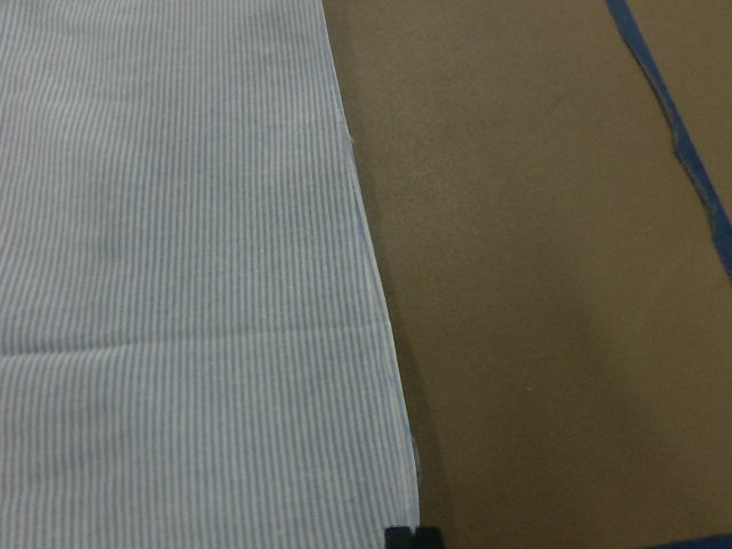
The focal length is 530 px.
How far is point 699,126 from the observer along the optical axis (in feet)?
0.726

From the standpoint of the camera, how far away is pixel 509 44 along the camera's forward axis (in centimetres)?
24.0

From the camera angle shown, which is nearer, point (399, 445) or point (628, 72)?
point (399, 445)

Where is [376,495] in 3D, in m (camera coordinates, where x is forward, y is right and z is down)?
(0.160, 0.003, 0.068)

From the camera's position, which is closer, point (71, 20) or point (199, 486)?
point (199, 486)

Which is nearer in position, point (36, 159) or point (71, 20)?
point (36, 159)

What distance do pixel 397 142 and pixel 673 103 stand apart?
0.121 m

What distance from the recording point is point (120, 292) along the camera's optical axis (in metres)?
0.186

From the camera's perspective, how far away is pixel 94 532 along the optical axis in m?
0.154

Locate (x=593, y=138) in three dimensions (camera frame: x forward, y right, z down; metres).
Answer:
(0.219, 0.093, -0.055)

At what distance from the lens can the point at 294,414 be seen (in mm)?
169

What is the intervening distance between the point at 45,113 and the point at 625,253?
9.34 inches

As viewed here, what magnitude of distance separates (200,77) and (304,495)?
17.4cm

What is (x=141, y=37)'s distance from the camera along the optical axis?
23.6cm

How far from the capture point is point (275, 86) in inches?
8.90

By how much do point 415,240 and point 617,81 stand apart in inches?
4.75

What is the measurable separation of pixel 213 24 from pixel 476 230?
153 mm

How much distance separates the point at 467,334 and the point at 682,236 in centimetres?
9.3

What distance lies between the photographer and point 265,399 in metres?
0.171

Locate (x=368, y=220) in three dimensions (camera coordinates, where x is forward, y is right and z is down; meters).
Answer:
(0.202, 0.001, -0.020)

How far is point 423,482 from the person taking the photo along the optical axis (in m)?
0.164

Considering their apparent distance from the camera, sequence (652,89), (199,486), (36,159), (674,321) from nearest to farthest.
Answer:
(199,486), (674,321), (36,159), (652,89)

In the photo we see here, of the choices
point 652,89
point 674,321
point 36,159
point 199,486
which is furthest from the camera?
point 652,89
